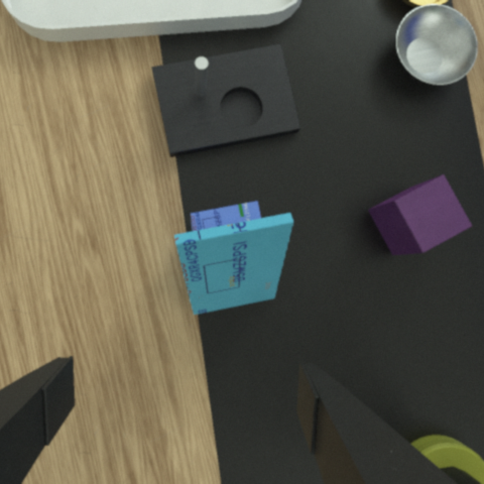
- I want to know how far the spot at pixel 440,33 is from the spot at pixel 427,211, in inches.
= 8.2
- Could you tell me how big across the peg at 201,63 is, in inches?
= 0.4
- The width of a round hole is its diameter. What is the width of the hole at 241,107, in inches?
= 1.7
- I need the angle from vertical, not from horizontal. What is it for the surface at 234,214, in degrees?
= 90
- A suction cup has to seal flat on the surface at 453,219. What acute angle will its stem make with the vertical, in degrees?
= 0
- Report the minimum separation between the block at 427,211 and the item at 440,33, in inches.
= 3.9
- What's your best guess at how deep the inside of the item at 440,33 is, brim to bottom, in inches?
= 0.8
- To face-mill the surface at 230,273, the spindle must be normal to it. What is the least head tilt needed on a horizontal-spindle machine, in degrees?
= 27
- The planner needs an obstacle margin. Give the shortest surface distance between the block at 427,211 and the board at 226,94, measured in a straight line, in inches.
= 4.2
